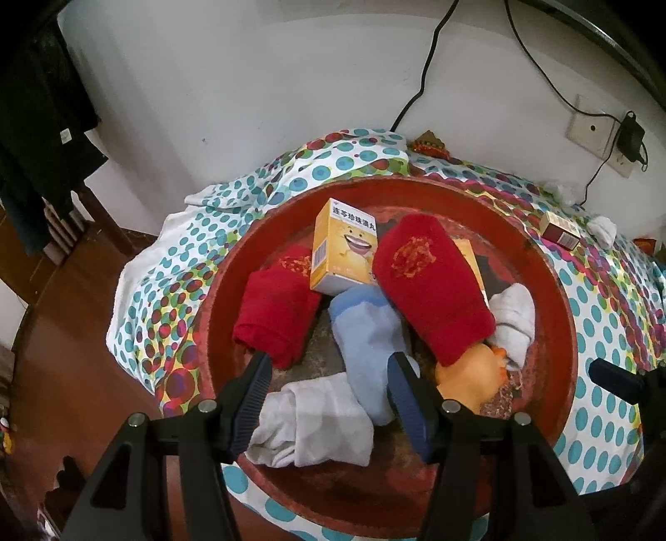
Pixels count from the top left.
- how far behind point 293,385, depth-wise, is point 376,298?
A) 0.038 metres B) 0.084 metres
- A)
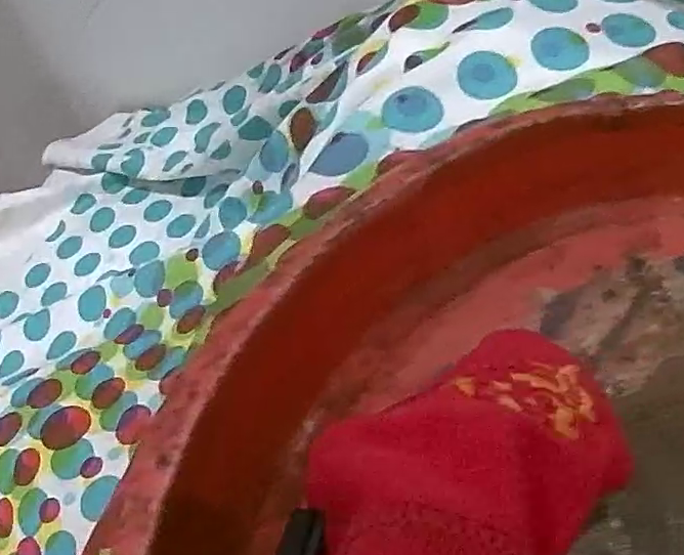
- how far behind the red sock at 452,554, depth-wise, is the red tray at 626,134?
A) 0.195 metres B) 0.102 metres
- B)
